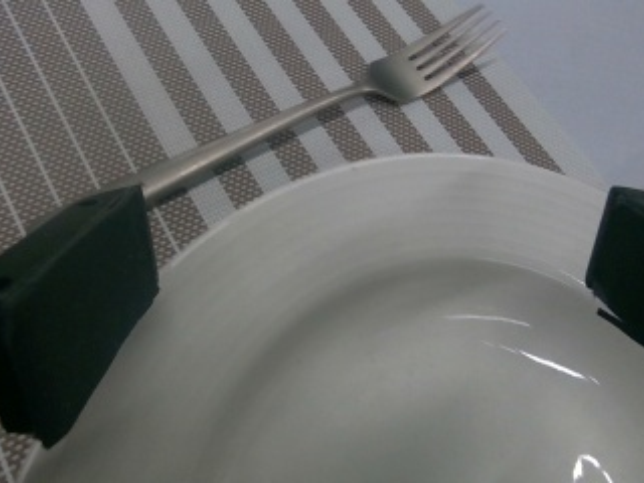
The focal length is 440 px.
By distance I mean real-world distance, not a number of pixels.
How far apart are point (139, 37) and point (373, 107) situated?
3.71 inches

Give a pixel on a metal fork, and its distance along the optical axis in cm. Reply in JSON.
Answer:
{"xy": [320, 107], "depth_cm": 17.0}

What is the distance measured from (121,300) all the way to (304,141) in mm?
104

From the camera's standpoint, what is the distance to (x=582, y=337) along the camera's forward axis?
133mm

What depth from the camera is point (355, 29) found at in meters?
0.189

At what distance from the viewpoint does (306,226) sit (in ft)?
0.390

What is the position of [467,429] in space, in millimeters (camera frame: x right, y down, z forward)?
(44, 57, 129)

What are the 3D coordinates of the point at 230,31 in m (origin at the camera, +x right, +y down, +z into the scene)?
(-0.037, -0.085, 0.179)

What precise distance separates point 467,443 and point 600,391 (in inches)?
1.86

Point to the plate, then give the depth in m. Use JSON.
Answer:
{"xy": [391, 333], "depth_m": 0.132}

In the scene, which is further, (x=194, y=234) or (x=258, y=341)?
(x=194, y=234)

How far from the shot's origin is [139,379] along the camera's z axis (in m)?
0.103

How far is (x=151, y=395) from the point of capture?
10.2cm

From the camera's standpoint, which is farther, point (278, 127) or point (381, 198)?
point (278, 127)

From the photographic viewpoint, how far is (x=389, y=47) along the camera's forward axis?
188 mm

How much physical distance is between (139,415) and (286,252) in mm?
51

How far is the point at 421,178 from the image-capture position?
0.125m

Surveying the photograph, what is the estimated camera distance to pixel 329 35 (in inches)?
7.29

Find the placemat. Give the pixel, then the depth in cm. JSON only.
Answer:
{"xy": [29, 111], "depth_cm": 15.4}

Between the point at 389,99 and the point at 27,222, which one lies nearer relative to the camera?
the point at 27,222
